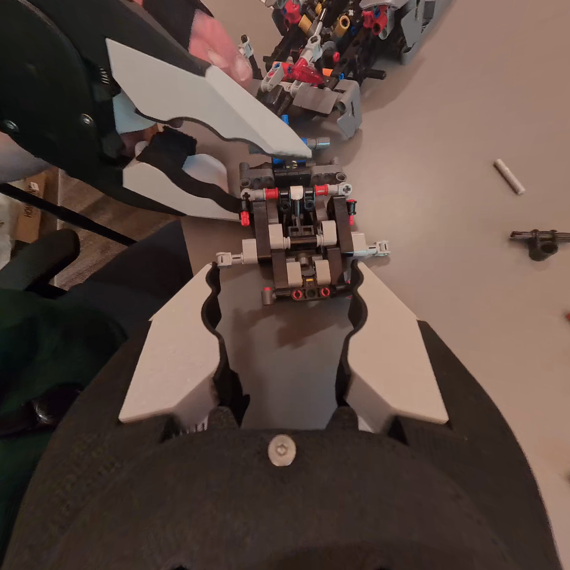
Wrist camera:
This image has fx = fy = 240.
The estimated distance from the surface at (x=349, y=559) to the grey table @ (x=447, y=129) is 210 millimetres.
The surface at (x=291, y=432) and the surface at (x=532, y=308) are 138 millimetres apart.
Measured from the camera, the grey table @ (x=447, y=129) sits behind the surface at (x=532, y=308) by 39 millimetres.
The range offset of the surface at (x=435, y=231) beyond the surface at (x=349, y=559) is 106 millimetres.
